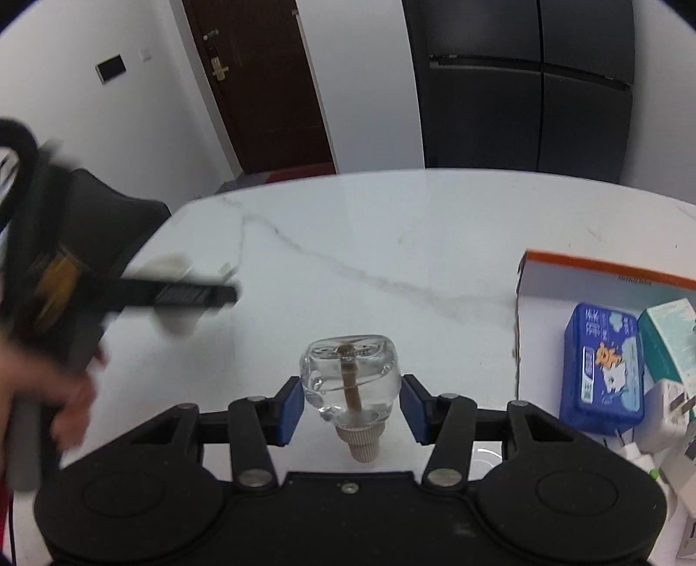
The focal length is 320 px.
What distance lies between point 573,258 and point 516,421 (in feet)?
0.649

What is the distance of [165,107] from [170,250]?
1771mm

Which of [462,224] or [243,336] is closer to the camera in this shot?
[243,336]

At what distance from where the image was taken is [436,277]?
0.291 meters

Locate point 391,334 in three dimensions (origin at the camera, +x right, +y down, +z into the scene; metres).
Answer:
(0.033, 0.021, 0.258)

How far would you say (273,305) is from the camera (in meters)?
0.306

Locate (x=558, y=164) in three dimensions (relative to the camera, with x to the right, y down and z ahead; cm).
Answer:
(80.4, -55.1, 97.7)

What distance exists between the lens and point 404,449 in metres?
0.195

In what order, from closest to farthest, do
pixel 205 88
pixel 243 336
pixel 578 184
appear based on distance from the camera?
pixel 243 336
pixel 578 184
pixel 205 88

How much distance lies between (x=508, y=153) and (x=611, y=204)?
0.854 meters

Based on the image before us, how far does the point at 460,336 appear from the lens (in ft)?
0.801

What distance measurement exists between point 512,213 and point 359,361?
1.011 feet

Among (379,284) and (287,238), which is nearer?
(379,284)

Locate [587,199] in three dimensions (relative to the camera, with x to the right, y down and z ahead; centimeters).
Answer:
(31.8, -14.5, 33.2)

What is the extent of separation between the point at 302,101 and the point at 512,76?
1.384 meters

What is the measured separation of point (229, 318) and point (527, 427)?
289mm

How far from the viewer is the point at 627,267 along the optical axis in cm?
19.3

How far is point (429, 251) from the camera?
1.032ft

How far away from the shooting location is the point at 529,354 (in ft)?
0.716

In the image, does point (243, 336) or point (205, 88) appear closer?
point (243, 336)

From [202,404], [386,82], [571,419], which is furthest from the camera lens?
[386,82]

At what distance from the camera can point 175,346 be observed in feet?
0.972

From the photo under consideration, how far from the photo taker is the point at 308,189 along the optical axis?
0.454m
